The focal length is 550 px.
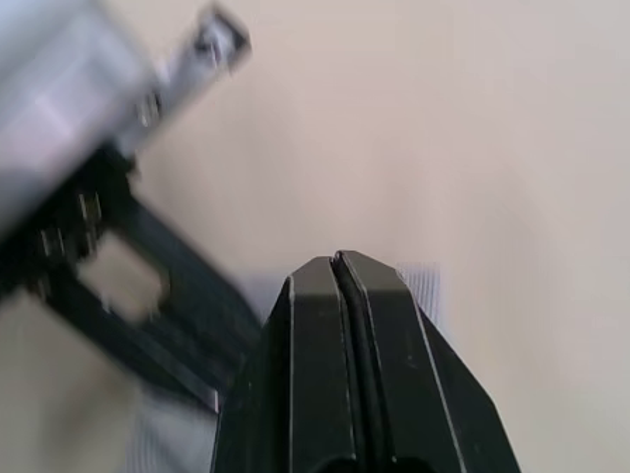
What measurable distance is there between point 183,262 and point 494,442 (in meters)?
0.087

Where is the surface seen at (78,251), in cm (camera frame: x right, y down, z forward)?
(-5.5, 0.3, 12.6)

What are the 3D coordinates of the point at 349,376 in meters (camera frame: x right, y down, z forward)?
(0.004, 0.016, 0.064)

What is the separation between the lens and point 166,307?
130 mm

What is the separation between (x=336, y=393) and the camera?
0.061 m

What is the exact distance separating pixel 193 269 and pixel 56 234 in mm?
31

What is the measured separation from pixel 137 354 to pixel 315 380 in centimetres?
8.0

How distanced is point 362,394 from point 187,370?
77 millimetres

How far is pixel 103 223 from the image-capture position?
125 mm

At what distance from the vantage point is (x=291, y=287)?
0.078m

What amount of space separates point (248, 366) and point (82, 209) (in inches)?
2.83

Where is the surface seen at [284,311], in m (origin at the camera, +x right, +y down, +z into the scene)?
(-0.004, 0.010, 0.073)

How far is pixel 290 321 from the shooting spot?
0.230ft

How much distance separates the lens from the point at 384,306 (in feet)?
0.238

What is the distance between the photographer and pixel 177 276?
0.425 feet

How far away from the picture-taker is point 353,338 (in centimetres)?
7.0

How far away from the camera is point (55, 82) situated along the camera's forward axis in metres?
0.085
